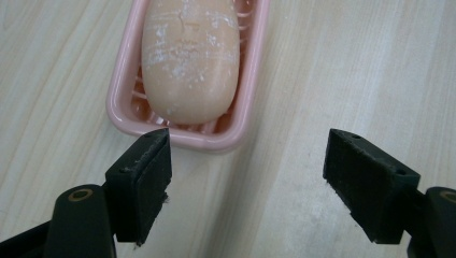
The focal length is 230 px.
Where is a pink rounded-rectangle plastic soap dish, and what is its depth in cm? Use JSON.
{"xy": [214, 137], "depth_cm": 13.2}
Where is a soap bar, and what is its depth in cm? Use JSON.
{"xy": [190, 33], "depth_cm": 12.9}
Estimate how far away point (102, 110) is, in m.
0.170
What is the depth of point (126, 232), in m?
0.069
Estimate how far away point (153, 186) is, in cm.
7.8
